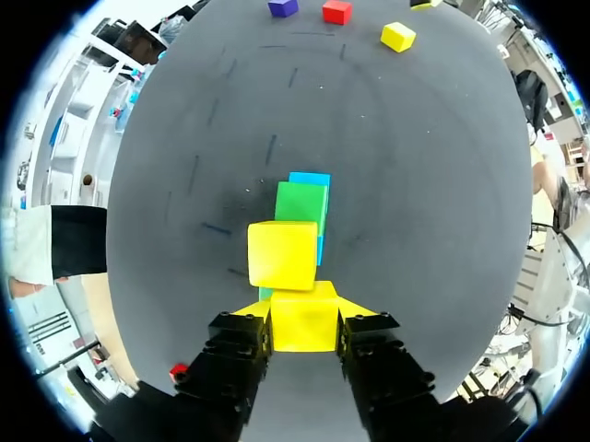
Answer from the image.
The seated yellow cube at (281,255) is approximately 3 cm in width.
From where the picture was taken, the seated yellow cube at (281,255) is about 9 cm away.
Comparing the green cube at (303,203) with the held yellow cube at (303,324), the nearer to the camera is the held yellow cube.
The straight-line distance between the seated yellow cube at (281,255) and the held yellow cube at (303,324) is 4 cm.
